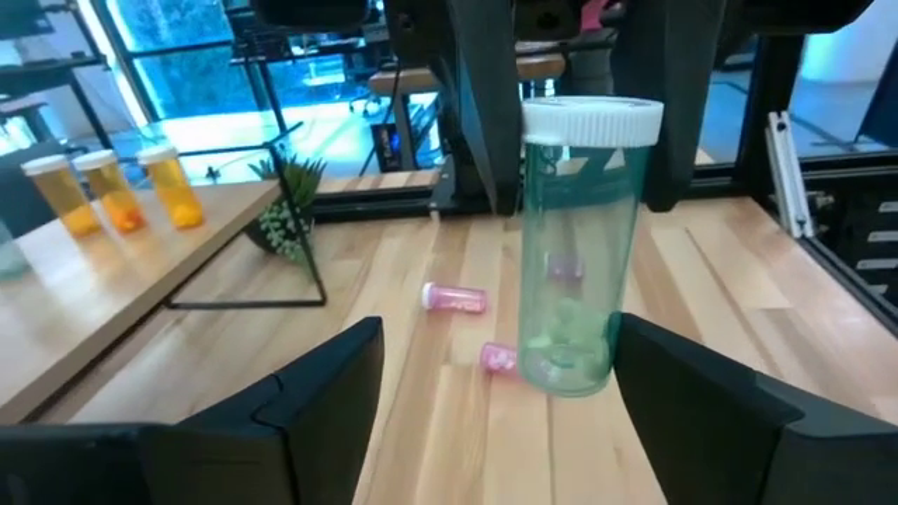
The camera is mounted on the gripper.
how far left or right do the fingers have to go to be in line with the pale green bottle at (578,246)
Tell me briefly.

Should be 1.4 cm right.

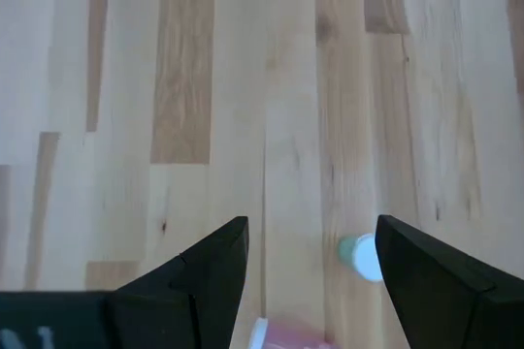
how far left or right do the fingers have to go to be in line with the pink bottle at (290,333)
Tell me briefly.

Should be 0.7 cm left.

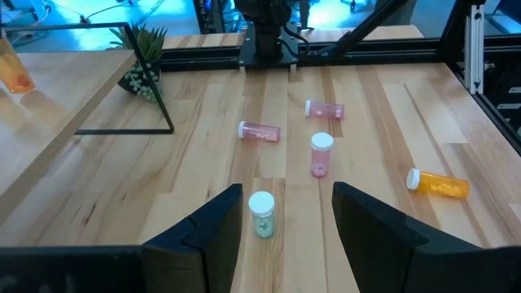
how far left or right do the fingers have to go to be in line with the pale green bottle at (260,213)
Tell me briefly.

Should be 1.3 cm left.

